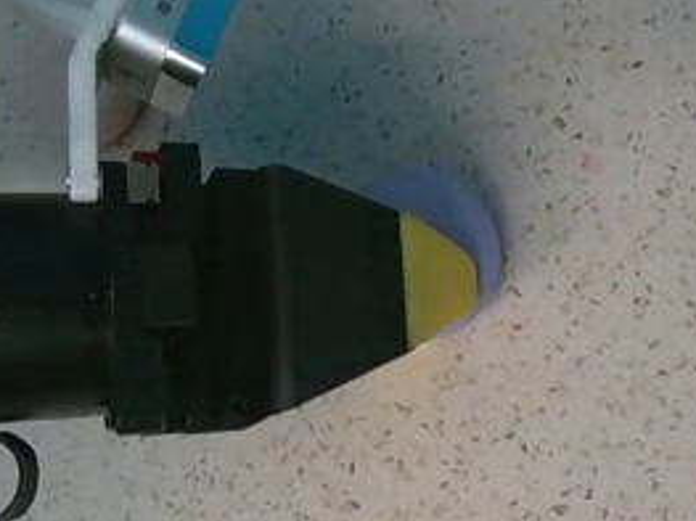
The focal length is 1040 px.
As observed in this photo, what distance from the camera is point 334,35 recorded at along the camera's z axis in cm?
35.9

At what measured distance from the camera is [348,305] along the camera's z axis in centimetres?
25.8

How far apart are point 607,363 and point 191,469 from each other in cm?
15.5

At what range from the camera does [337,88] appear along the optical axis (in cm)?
35.5

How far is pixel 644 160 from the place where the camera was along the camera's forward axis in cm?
29.0

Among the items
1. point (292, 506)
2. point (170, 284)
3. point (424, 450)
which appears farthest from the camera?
point (292, 506)

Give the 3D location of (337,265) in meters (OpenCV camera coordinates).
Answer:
(-0.002, 0.002, 0.256)

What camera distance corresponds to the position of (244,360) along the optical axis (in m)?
0.25

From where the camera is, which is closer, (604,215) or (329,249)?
(329,249)

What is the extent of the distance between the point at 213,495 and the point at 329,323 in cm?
12.8

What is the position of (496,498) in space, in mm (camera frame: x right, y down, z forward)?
(43, 70, 300)

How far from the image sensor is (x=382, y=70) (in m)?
0.35

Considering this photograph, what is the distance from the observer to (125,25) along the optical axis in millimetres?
255

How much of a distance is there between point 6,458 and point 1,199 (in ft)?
0.62

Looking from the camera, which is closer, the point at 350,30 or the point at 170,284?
the point at 170,284

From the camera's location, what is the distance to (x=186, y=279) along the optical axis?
0.791ft

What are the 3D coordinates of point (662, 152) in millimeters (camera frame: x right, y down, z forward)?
(89, -31, 288)

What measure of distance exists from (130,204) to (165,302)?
0.087 feet

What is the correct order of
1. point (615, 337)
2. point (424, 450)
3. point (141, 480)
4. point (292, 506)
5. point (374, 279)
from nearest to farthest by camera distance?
point (374, 279) → point (615, 337) → point (424, 450) → point (292, 506) → point (141, 480)

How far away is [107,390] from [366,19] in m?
0.16

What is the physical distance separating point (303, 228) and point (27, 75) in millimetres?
231

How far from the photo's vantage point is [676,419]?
0.27 meters

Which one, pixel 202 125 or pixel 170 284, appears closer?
pixel 170 284
